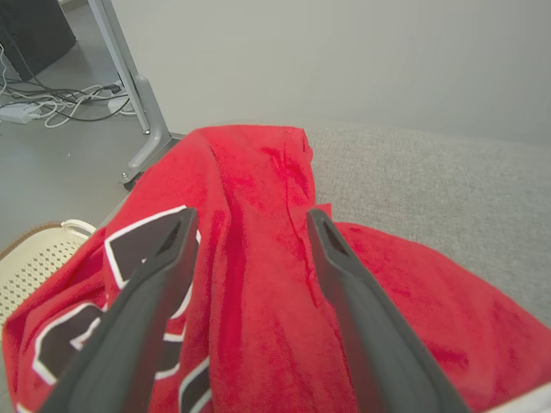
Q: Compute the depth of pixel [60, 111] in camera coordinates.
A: around 1129mm
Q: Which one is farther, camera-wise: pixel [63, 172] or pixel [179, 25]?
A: pixel [63, 172]
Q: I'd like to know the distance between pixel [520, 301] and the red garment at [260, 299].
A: around 132mm
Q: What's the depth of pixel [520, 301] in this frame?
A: around 147mm
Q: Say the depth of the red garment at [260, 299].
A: around 151mm
